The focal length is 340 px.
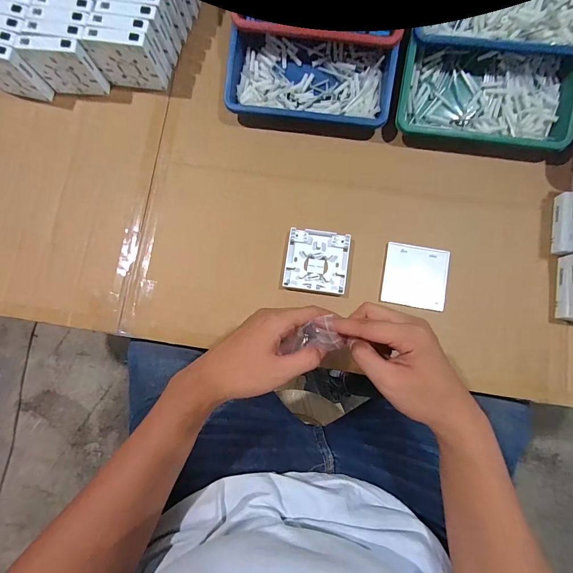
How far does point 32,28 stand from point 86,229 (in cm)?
28.1

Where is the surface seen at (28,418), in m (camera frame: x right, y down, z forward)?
(-0.899, 0.461, 1.176)

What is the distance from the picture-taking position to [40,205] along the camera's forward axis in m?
0.523

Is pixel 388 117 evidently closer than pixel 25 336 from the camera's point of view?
Yes

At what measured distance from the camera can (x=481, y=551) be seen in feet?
0.962

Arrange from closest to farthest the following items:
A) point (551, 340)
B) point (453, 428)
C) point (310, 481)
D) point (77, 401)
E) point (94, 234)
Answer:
point (453, 428), point (310, 481), point (551, 340), point (94, 234), point (77, 401)

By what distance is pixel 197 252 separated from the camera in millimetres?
504

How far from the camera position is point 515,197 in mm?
486

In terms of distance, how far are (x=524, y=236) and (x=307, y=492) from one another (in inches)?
17.42

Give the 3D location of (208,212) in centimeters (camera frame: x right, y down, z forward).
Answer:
(-11.9, -11.2, 51.2)

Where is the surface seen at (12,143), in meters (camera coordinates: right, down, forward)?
(-0.436, -0.227, 0.537)

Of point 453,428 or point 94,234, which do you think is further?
point 94,234

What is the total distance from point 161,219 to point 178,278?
9.5 centimetres

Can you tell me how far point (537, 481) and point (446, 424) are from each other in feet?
4.031

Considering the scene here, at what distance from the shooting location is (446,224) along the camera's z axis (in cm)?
50.5

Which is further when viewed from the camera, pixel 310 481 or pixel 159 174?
pixel 159 174

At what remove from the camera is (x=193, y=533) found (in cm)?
34.4

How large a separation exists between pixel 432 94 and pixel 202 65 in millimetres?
362

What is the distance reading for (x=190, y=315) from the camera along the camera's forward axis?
19.17 inches

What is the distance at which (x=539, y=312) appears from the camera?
1.536 feet

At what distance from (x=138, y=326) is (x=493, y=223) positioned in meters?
0.529

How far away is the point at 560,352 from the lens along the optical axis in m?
0.457

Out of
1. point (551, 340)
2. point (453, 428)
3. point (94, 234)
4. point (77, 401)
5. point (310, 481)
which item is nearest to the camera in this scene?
point (453, 428)
